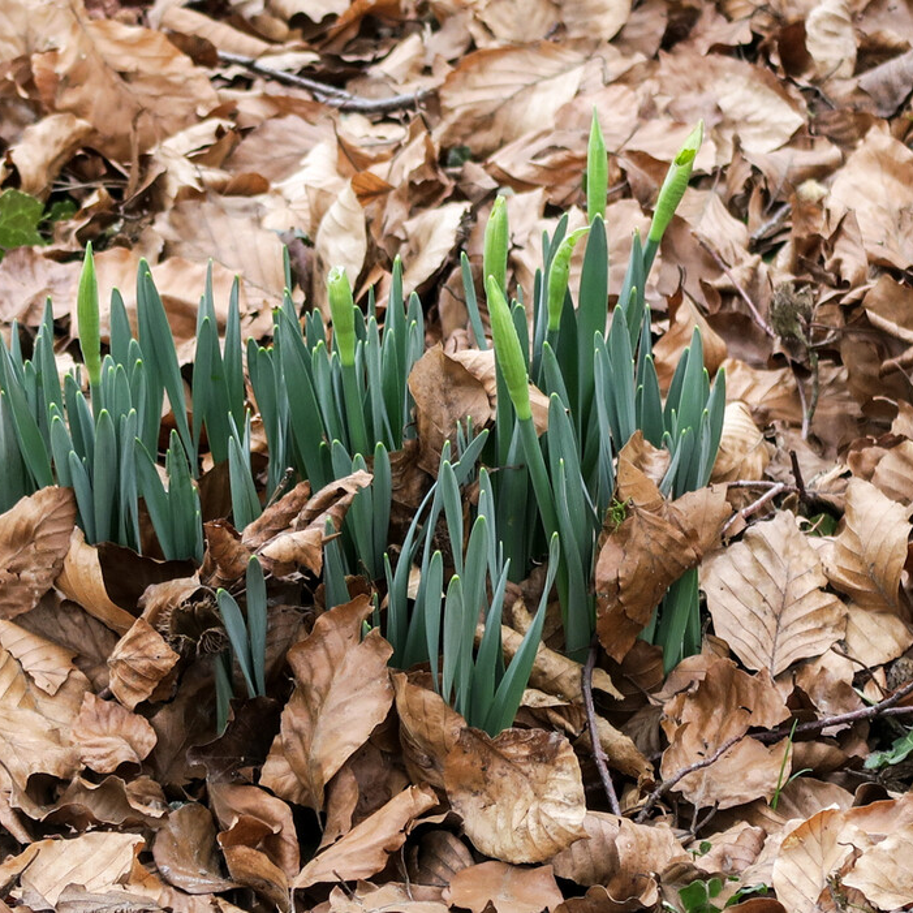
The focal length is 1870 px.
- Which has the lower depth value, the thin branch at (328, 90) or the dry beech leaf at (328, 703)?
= dry beech leaf
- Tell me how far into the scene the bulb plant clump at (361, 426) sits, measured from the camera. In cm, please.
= 67.4
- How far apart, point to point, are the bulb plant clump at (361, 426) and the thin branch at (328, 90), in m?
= 0.459
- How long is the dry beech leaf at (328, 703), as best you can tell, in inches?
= 3.0
